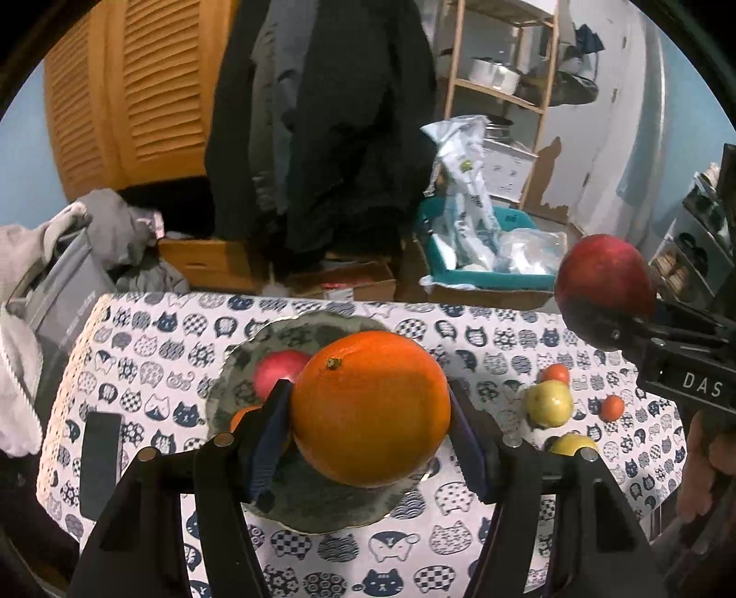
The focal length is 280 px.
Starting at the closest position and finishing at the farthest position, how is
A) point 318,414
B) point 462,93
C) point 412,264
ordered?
point 318,414 → point 412,264 → point 462,93

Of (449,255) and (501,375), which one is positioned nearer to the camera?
(501,375)

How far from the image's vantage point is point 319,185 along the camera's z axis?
0.477 m

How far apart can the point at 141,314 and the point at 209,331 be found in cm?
14.0

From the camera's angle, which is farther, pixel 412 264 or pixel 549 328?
pixel 412 264

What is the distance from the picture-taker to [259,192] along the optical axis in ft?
1.703

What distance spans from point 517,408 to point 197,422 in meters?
0.415

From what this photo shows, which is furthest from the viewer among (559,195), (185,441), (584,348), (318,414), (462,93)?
(559,195)

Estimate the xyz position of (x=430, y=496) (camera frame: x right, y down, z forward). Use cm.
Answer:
(6.5, 18.9, 23.7)

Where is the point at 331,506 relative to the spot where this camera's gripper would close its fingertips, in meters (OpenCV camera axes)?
(-0.036, 0.169, 0.111)

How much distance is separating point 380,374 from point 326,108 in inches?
18.13

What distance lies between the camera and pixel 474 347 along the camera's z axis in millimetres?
376

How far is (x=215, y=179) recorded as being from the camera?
49.2cm

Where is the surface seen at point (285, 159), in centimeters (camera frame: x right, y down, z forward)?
(-14.9, -27.8, 45.4)

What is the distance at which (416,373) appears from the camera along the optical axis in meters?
0.098

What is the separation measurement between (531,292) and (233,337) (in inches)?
23.99

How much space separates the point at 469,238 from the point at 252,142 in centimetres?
48.8

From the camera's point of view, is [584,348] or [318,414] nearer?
[318,414]

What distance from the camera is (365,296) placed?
2.483 feet

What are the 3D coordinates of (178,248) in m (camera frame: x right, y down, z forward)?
(-0.582, -0.193, 0.721)

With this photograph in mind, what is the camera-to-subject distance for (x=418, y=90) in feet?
1.412

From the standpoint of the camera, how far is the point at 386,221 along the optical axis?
63.3 cm

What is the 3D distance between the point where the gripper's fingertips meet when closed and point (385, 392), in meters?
0.041

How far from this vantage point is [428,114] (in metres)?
0.474

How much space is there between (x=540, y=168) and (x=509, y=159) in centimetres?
109.0

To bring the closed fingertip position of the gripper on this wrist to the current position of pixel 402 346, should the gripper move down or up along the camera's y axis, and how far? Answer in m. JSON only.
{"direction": "up", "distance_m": 0.021}

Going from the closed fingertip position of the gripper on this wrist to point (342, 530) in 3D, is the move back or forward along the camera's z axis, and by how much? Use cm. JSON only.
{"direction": "forward", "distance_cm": 9.3}
